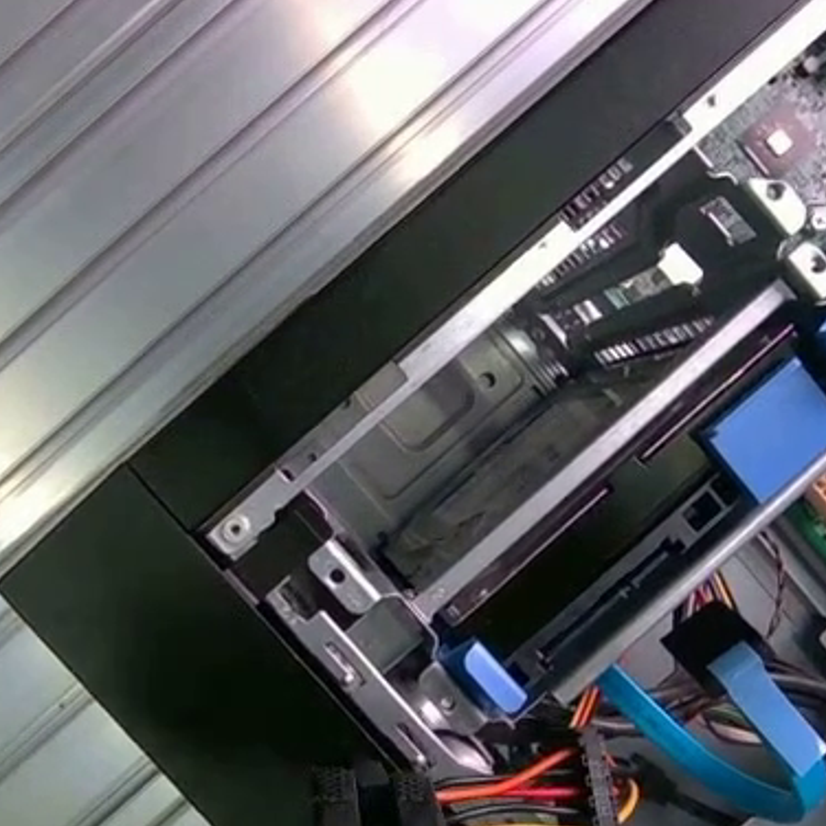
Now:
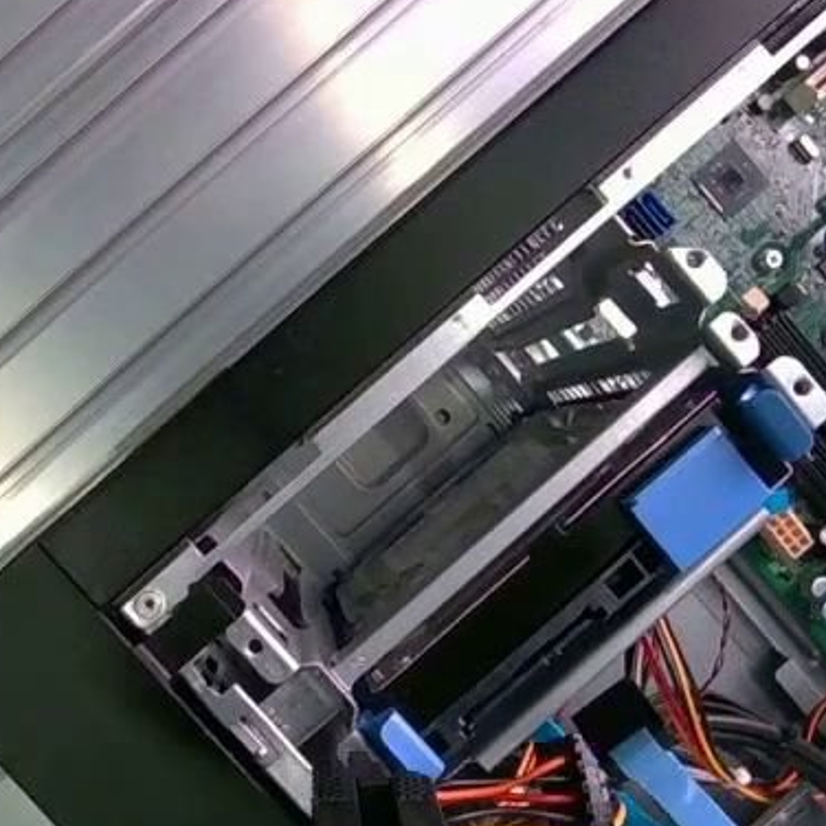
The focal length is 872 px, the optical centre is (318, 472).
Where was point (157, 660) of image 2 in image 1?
[243, 585]
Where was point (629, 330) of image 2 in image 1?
[693, 275]
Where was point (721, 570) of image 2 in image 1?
[769, 531]
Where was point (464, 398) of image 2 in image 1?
[509, 362]
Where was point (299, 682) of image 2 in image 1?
[380, 612]
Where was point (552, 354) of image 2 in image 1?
[599, 314]
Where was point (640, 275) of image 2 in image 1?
[713, 213]
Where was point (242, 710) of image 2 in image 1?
[328, 636]
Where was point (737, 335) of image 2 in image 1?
[815, 266]
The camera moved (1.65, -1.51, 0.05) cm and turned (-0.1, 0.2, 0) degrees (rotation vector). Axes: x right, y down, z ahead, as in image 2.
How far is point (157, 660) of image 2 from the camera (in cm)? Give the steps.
In image 1: (243, 585)
Lens distortion: small
With the camera's turn undone = (243, 585) rotated by (0.1, -0.2, 0) degrees = (240, 583)
Parallax in x = 240 - 157 = 83 px
Pixels from centre = 240 - 318 = -78 px
Depth = (focal length * move right - pixels from centre * move ahead) / parallax = (872 * 1.65 - (-78) * 0.05) / 83 = (1438.8 - (-3.9)) / 83 = 1442.7 / 83 = 17.4 cm
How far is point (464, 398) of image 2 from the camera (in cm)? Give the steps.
In image 1: (509, 362)
Lens distortion: small
With the camera's turn undone = (509, 362) rotated by (0.1, -0.2, 0) degrees = (506, 361)
Parallax in x = 506 - 464 = 42 px
Pixels from centre = 506 - 318 = 188 px
Depth = (focal length * move right - pixels from centre * move ahead) / parallax = (872 * 1.65 - 188 * 0.05) / 42 = (1438.8 - 9.4) / 42 = 1429.4 / 42 = 34.0 cm
